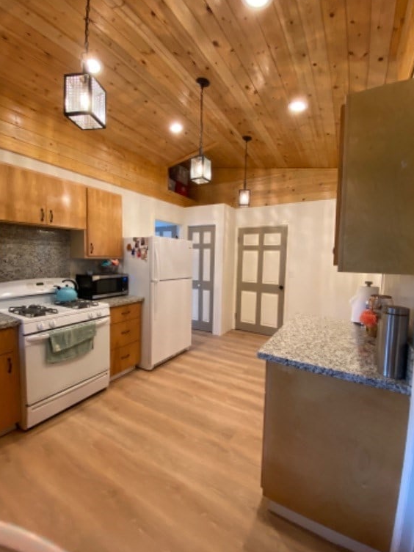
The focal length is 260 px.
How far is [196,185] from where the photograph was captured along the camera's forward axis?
533 centimetres

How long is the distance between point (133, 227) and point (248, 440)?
9.93 ft

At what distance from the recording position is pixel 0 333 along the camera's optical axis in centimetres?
194

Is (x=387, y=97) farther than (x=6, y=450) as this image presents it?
No

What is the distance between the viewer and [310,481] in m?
1.36

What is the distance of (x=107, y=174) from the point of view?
11.1 feet

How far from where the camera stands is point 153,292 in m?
3.16

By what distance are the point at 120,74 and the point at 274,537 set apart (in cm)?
356

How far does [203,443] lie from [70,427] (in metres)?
1.12

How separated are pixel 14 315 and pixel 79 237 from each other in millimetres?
1107

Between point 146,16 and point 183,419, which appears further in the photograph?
point 183,419

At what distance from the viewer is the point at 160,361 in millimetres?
3335

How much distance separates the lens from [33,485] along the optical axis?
162 centimetres

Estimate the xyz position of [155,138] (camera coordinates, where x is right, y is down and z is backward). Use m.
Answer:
(-0.70, -1.89, -3.53)

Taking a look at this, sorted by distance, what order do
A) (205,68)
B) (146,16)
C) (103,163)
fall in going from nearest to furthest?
(146,16) < (205,68) < (103,163)

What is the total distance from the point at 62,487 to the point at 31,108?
10.6 ft

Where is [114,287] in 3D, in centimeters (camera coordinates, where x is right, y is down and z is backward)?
(-113, 14, -316)

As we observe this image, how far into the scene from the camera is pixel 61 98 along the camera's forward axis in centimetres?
253

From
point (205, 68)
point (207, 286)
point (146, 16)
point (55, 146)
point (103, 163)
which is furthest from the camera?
point (207, 286)

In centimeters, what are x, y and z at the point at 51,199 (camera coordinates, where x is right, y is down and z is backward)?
(-151, -75, -249)

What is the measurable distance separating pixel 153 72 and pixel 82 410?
10.4 feet

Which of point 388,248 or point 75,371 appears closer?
point 388,248

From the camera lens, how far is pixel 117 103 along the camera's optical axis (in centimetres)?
274
